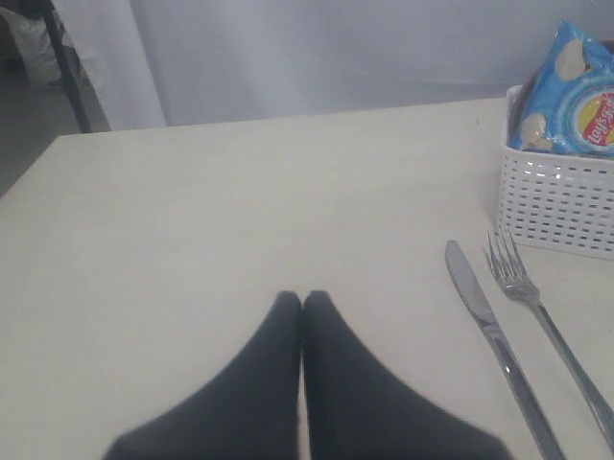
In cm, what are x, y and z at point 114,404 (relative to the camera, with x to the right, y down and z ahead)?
(-12.7, 13.1, 31.8)

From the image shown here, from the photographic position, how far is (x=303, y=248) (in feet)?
1.419

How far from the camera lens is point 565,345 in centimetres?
31.9

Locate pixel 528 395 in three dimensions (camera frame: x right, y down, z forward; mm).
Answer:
(136, 114, 290)

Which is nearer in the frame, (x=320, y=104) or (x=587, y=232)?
(x=587, y=232)

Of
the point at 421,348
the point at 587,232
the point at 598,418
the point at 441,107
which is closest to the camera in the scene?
the point at 598,418

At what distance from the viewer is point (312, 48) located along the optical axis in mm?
749

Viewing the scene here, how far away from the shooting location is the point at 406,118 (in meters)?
0.644

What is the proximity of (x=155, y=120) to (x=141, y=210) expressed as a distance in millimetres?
329

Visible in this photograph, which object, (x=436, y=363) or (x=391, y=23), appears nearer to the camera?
(x=436, y=363)

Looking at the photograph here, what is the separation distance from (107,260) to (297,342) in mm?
402

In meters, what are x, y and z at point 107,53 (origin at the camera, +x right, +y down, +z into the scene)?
(-0.302, -0.239, 0.730)

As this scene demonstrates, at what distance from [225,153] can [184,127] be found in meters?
0.129

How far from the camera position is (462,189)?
0.486 meters

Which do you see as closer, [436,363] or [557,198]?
[436,363]

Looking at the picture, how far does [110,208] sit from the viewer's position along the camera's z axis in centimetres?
52.3

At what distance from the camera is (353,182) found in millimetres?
520

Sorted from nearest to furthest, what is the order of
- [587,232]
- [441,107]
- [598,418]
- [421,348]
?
[598,418] < [421,348] < [587,232] < [441,107]

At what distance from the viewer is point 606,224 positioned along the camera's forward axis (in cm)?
37.4

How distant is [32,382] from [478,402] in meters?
0.304

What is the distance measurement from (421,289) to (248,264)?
0.496 feet

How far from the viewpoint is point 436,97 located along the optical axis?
30.89 inches

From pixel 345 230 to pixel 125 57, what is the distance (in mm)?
496
